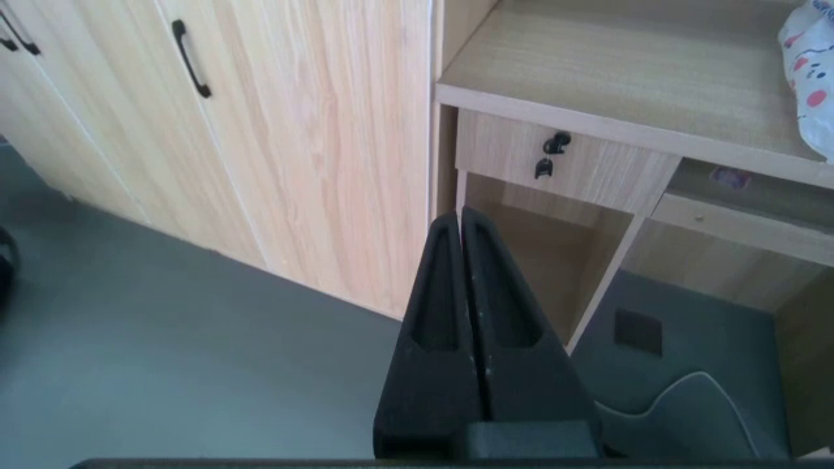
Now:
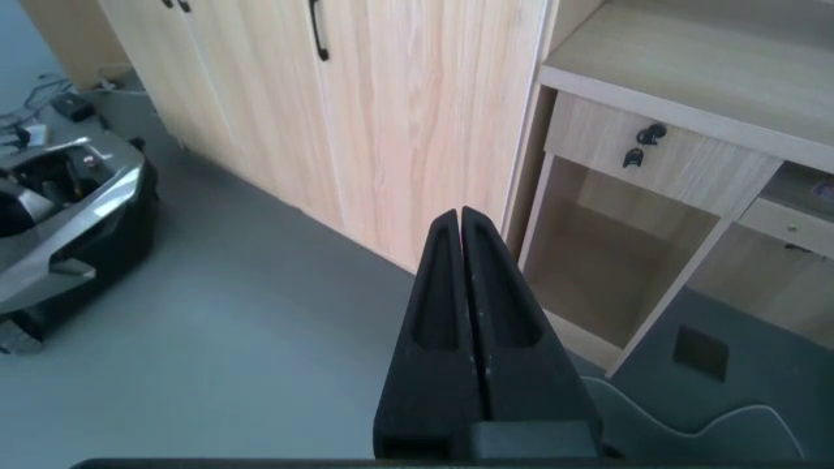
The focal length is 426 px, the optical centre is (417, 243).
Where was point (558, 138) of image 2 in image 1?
[467, 155]
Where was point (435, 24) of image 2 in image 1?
[318, 50]
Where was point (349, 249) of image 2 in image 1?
[277, 286]
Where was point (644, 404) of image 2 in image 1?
[594, 394]
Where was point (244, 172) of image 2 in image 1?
[146, 221]
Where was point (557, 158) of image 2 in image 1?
[470, 174]
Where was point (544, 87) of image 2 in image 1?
[443, 106]
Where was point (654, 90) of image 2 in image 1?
[553, 99]
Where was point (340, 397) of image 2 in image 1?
[287, 453]
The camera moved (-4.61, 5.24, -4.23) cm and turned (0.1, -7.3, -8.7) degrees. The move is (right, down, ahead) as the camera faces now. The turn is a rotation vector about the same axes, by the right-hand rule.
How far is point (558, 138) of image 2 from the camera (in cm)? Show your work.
In image 1: (467, 155)
Lens distortion: small
Without the rotation = (467, 155) rotated by (-0.1, 7.3, 8.7) degrees = (536, 167)
Shift in y = 167 - 138 = 29 px
Pixels from centre = 167 - 243 = -76 px
Depth = (focal length * move down - pixels from centre * move ahead) / shift = (426 * 5.24 - (-76) * (-4.23)) / 29 = (2232.24 - 321.48) / 29 = 1910.76 / 29 = 65.9 cm
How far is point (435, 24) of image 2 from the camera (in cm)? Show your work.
In image 1: (318, 50)
Lens distortion: small
Without the rotation = (318, 50) rotated by (-0.1, 7.3, 8.7) degrees = (403, 46)
Shift in x = 403 - 435 = -32 px
Pixels from centre = 403 - 417 = -14 px
Depth = (focal length * move right - pixels from centre * move ahead) / shift = (426 * (-4.61) - (-14) * (-4.23)) / (-32) = (-1963.86 - 59.22) / (-32) = -2023.08 / (-32) = 63.2 cm
